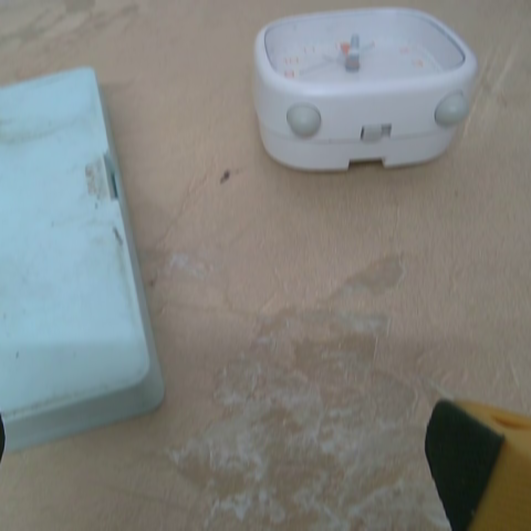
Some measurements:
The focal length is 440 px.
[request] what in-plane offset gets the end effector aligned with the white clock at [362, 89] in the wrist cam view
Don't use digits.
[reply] Right: six centimetres, up: six centimetres.
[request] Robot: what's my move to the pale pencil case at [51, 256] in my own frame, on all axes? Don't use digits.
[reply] Left: six centimetres, up: zero centimetres, forward: eight centimetres.
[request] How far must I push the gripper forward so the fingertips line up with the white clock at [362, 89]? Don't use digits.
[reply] Twelve centimetres.
